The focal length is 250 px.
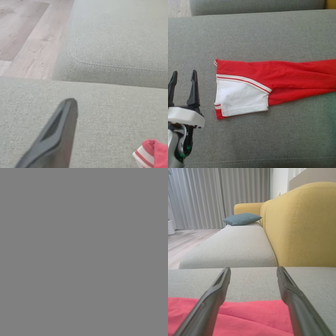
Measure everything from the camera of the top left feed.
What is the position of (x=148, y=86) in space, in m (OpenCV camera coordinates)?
(0.157, 0.005, 0.597)

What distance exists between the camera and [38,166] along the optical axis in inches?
2.98

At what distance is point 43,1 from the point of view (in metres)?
2.36

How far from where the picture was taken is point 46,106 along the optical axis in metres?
0.37

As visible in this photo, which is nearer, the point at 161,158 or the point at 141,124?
the point at 161,158

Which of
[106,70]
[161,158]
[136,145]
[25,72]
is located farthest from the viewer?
[25,72]

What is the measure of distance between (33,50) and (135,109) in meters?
1.14

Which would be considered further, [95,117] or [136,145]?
[95,117]

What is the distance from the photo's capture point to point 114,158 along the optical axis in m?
0.28

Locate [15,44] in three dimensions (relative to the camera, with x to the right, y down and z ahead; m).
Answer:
(-0.374, -0.217, 1.469)

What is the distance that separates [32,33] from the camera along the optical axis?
165.4 cm

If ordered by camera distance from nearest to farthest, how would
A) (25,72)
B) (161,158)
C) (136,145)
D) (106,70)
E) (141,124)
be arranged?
(161,158) → (136,145) → (141,124) → (106,70) → (25,72)

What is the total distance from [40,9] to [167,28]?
1553mm

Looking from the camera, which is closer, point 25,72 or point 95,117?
point 95,117

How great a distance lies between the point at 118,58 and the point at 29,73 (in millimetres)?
676

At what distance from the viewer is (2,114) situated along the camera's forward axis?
34.9 centimetres

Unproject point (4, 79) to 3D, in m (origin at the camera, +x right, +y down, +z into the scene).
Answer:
(-0.133, -0.007, 0.455)

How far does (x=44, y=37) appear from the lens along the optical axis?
1.61m

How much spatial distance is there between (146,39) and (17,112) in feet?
1.49

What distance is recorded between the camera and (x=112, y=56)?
61.4cm

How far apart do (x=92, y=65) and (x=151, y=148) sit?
383 mm

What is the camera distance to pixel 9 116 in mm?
345

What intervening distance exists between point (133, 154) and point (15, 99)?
20.2cm
